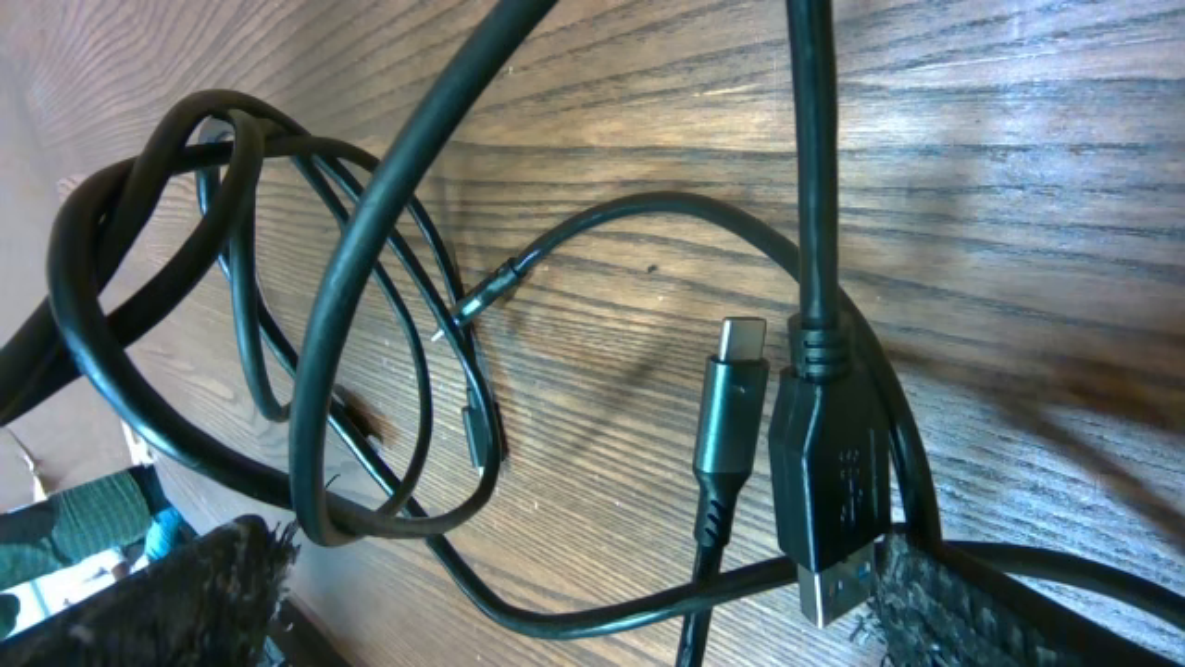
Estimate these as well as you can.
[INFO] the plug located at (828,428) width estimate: 2 cm
